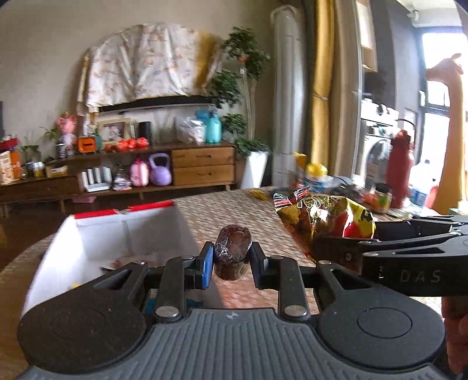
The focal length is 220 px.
Is a leftward sweep from the image centre the one that risks meeting the purple kettlebell?

yes

If a loop walks image rows from top to bottom, which of the dark snack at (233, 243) or the purple kettlebell does it hit last?

the dark snack

After a horizontal flip (left swapped with right), which half of the image would the purple kettlebell be in, right or left?

right

Is this statement false or true: the dark snack is larger than the purple kettlebell in real life?

false

Is it true that the purple kettlebell is closer to the camera than the dark snack?

no

